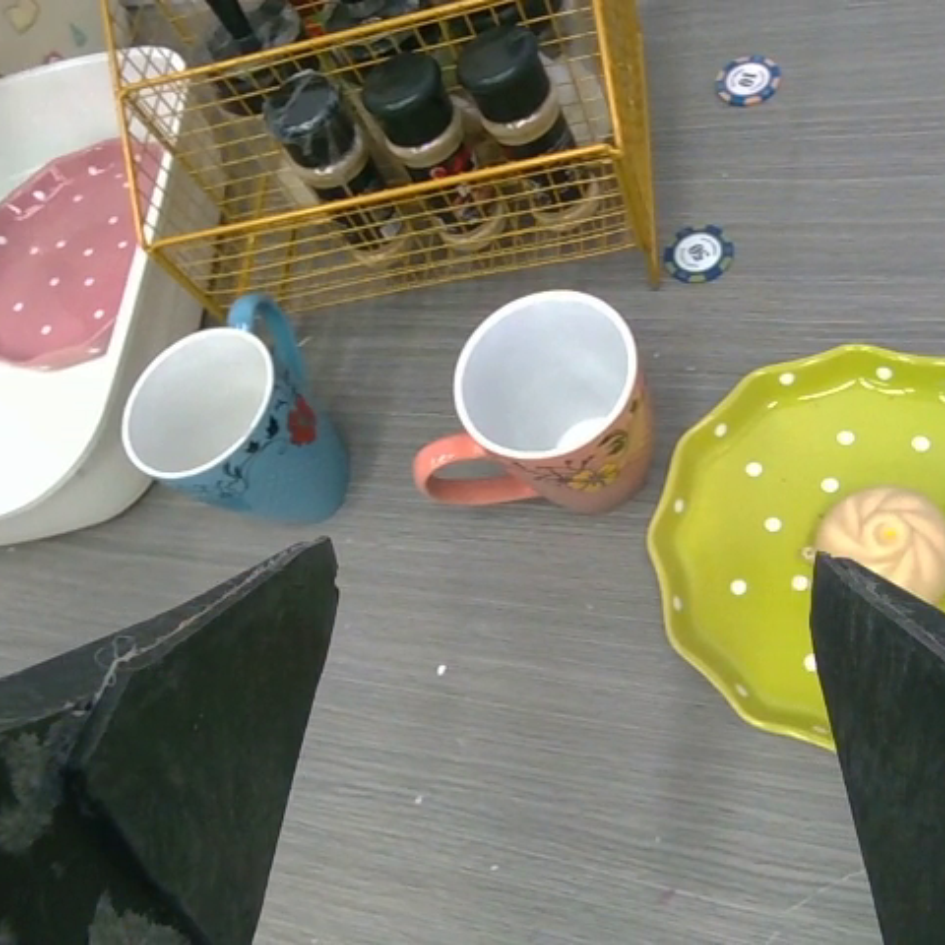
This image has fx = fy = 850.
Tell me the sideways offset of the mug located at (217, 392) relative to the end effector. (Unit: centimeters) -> 19cm left
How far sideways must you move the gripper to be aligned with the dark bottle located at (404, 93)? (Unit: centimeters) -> 8cm left
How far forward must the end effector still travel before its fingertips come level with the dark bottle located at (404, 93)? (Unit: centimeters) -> approximately 31cm
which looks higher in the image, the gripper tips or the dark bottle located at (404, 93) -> the dark bottle located at (404, 93)
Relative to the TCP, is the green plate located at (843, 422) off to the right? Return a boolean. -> true
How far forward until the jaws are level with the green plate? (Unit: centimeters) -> approximately 21cm
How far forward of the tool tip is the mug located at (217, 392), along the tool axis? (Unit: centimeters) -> approximately 23cm
